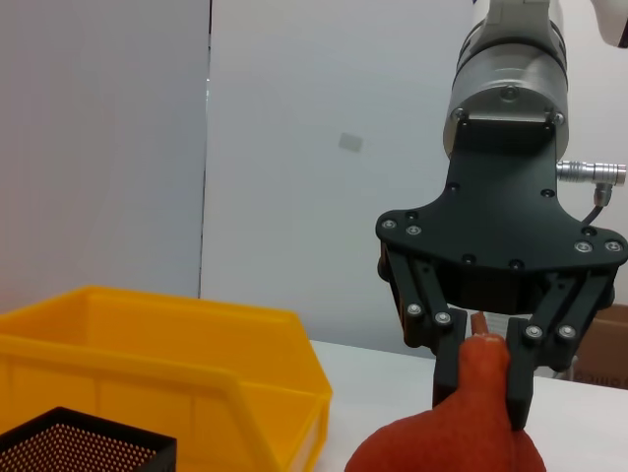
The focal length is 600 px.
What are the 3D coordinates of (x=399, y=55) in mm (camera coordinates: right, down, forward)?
(109, -231, 773)

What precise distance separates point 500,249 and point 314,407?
0.812ft

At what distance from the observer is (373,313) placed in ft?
2.722

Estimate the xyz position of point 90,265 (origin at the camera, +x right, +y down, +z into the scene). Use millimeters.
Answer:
(-221, 29, 594)

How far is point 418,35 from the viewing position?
76.7cm

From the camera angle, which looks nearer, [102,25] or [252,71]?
[102,25]

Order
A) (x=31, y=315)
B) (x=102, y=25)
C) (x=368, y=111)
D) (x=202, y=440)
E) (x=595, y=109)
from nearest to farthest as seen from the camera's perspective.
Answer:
(x=202, y=440) < (x=31, y=315) < (x=102, y=25) < (x=368, y=111) < (x=595, y=109)

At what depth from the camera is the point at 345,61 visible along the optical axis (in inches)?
30.82

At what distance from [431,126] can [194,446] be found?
0.551 m

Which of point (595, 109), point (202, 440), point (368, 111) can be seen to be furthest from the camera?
point (595, 109)

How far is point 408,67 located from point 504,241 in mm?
576

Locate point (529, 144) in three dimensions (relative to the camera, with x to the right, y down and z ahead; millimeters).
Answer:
(101, -43, 284)

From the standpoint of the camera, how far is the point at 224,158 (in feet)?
2.698

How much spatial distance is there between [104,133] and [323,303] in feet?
1.251

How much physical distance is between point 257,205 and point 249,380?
0.385 meters

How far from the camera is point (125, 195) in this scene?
25.28 inches

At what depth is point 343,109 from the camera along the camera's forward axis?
793 mm

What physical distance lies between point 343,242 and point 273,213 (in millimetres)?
105

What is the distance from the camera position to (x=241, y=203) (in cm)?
83.0

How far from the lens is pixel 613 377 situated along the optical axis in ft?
7.779

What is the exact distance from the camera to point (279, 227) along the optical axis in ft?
2.718

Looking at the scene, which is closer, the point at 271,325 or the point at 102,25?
the point at 271,325

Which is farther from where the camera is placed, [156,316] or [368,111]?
[368,111]
